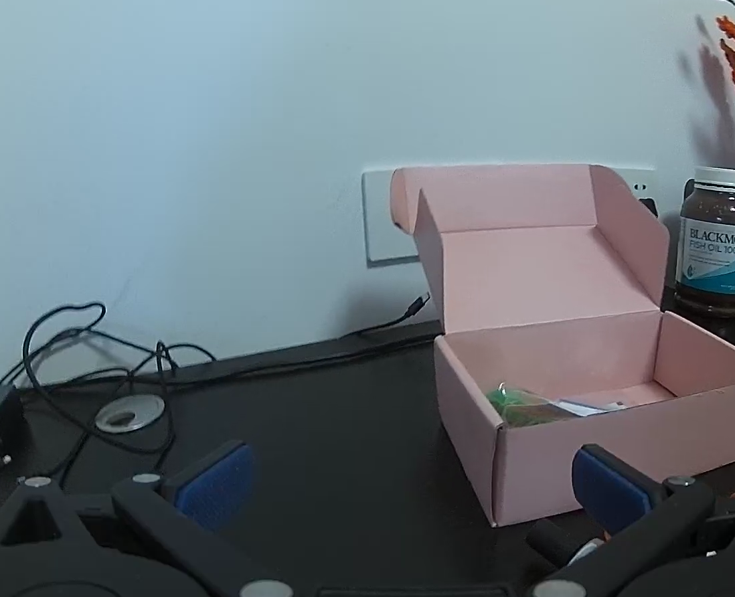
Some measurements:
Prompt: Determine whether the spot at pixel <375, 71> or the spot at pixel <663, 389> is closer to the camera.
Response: spot at pixel <663, 389>

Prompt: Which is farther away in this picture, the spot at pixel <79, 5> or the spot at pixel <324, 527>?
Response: spot at pixel <79, 5>

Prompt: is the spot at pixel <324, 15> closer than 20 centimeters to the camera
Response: nope

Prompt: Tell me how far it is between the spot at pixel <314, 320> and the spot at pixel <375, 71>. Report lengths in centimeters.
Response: 25.7

